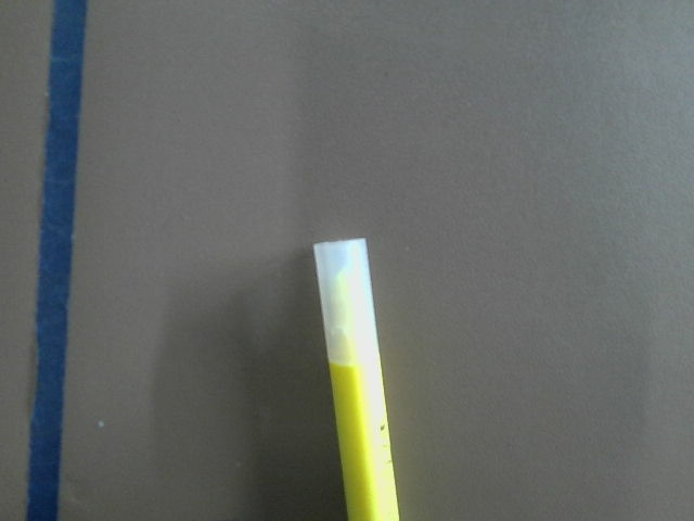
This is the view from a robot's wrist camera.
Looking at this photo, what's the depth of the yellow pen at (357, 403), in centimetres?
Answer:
Approximately 14.6 centimetres.
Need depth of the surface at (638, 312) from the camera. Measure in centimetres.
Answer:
I'd say 16.1 centimetres.
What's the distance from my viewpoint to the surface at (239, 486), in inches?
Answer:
Maybe 6.3 inches.
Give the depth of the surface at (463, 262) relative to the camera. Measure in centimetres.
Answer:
15.8 centimetres or so.
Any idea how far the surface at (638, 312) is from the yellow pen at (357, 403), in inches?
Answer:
Roughly 3.7 inches.
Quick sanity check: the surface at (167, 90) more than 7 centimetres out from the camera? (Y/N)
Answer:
Y
